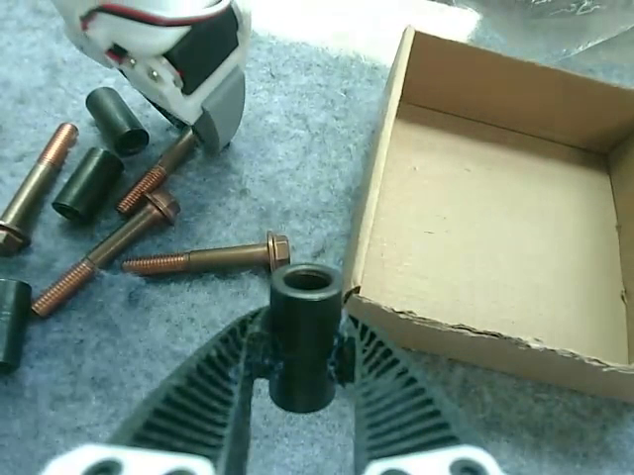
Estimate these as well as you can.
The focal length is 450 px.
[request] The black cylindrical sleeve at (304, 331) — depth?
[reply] approximately 0.109 m
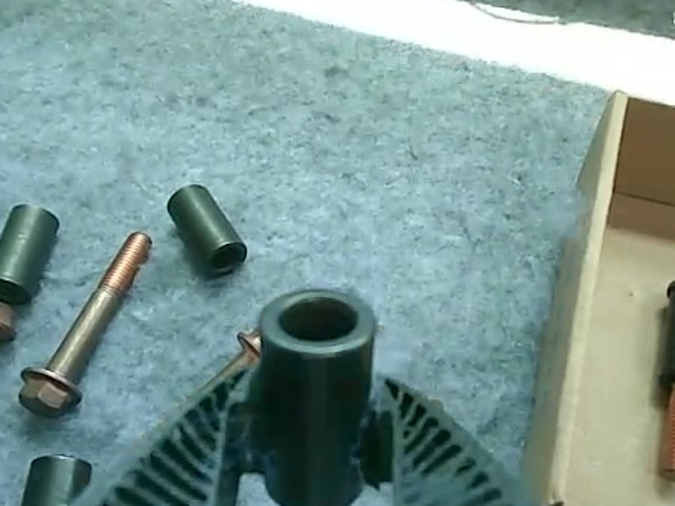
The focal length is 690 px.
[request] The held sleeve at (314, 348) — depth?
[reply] approximately 0.105 m
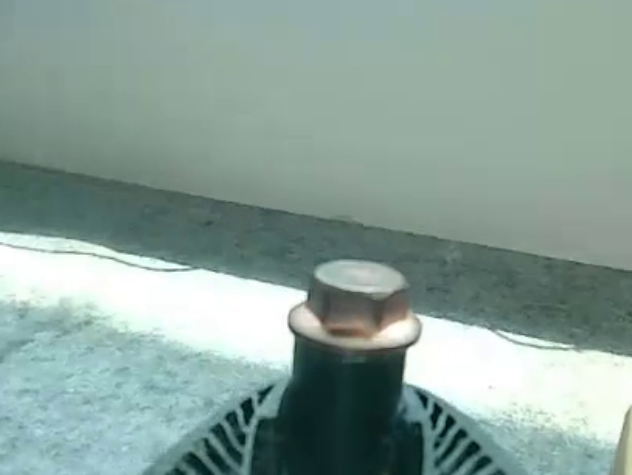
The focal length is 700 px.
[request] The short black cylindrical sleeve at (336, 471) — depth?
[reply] approximately 0.110 m
